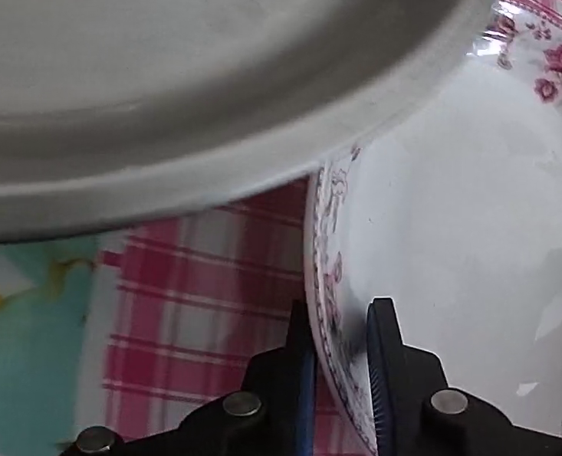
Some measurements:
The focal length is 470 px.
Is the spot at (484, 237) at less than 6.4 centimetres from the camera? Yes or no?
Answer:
No.
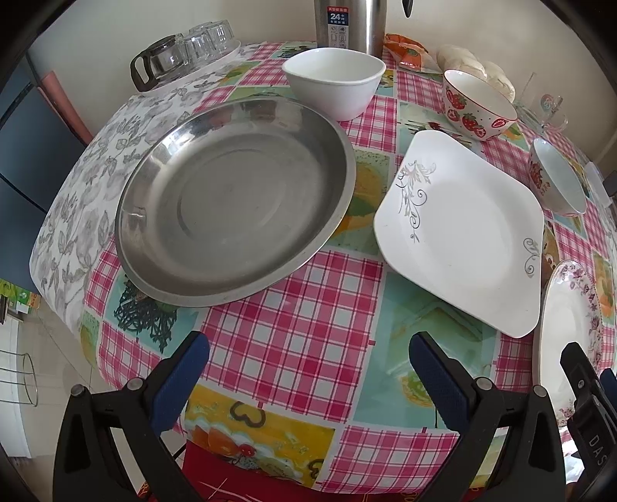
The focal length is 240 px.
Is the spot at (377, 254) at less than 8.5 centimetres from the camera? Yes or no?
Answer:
No.
